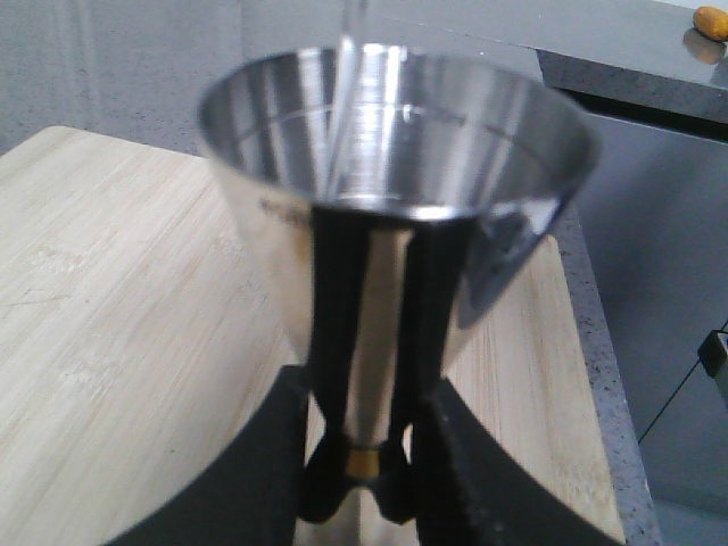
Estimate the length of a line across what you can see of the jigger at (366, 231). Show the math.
Physical size: about 8.7 cm
Opposite edges: (366, 46), (366, 487)
Apparent size = 487 - 46 = 441 px
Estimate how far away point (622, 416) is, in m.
0.235
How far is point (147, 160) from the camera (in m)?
0.316
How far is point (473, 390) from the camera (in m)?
0.218
